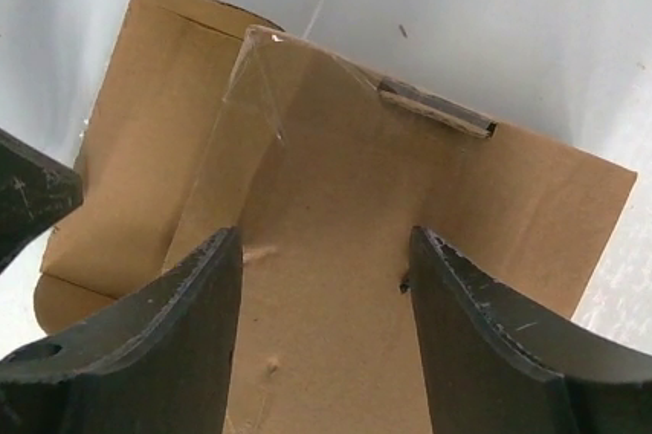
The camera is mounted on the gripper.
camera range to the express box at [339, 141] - 14.6 centimeters
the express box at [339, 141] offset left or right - Right by 0.3 centimeters
